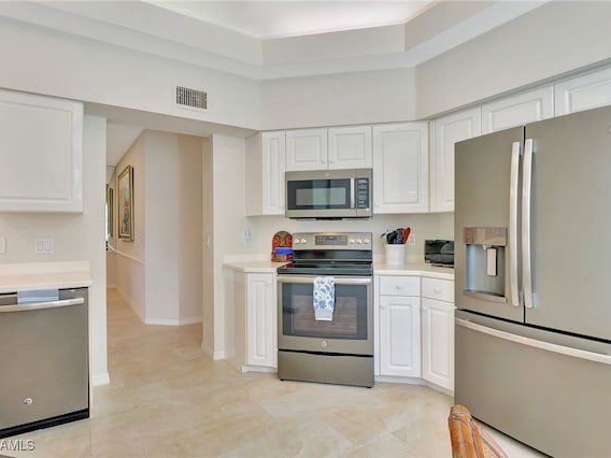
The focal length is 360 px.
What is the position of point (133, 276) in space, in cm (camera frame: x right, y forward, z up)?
(-261, 543, -73)

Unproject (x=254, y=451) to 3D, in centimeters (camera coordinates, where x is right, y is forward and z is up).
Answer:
(-28, 199, -124)

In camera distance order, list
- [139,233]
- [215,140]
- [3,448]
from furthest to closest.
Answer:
[139,233]
[215,140]
[3,448]

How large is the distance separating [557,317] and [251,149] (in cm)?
278

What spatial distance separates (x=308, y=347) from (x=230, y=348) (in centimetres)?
91

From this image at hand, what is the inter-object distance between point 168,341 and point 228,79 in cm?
281

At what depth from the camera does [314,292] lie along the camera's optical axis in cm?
283

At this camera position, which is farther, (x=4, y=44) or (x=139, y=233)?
(x=139, y=233)

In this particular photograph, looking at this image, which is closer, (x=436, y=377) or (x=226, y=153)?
(x=436, y=377)

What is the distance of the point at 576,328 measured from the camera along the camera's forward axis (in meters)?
1.71

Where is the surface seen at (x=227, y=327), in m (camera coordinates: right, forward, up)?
(-0.75, 3.42, -0.94)

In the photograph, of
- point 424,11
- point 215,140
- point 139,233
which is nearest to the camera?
point 424,11

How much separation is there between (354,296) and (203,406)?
4.41ft

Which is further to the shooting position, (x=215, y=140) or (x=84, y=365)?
(x=215, y=140)

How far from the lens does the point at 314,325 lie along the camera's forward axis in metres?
2.89

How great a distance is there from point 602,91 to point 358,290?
1.93m

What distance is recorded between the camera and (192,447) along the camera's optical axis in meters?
2.02

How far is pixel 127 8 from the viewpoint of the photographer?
241 cm

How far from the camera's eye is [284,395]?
267 cm

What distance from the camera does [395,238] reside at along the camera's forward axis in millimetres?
3278

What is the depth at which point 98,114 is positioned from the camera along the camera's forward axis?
9.18 feet

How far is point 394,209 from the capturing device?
10.2ft

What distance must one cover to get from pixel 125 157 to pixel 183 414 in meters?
4.81
